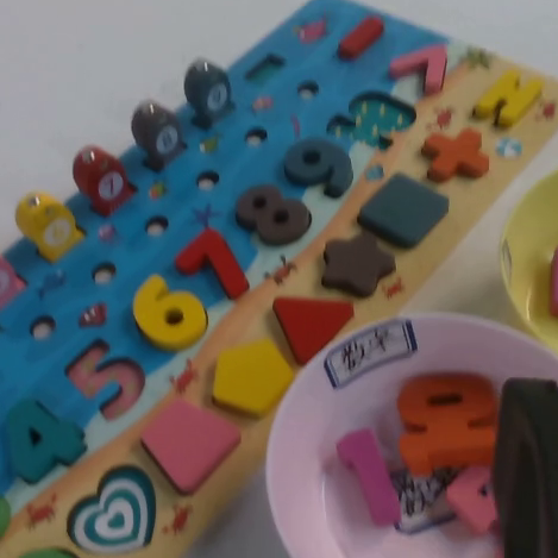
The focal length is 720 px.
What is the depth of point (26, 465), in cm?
29.3
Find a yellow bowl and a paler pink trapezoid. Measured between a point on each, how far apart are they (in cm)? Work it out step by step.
Yellow bowl: pixel (535, 225), depth ≈ 31.2 cm
Paler pink trapezoid: pixel (188, 441), depth ≈ 29.3 cm
Difference in the image plane ≈ 17.1 cm
Depth difference = 31.2 - 29.3 = 1.9 cm
Straight-line distance = √(difference in the image plane² + depth difference²) = √(17.1² + 1.9²) = 17.2 cm
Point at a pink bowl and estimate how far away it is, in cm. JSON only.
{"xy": [298, 464], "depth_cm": 26.5}
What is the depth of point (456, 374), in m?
0.280
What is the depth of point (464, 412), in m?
0.270
